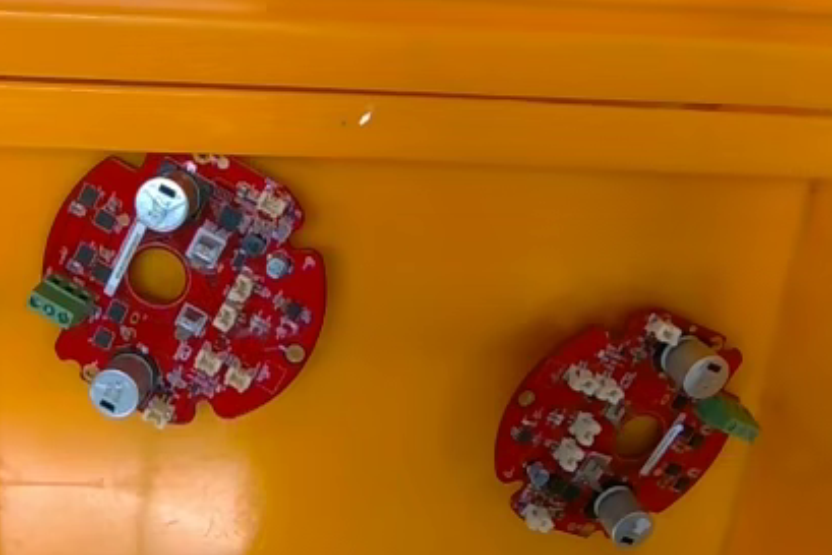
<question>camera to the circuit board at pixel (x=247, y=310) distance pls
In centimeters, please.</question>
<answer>Around 25.3 cm.</answer>
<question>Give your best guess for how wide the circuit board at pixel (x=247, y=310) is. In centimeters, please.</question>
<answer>Around 9.1 cm.</answer>
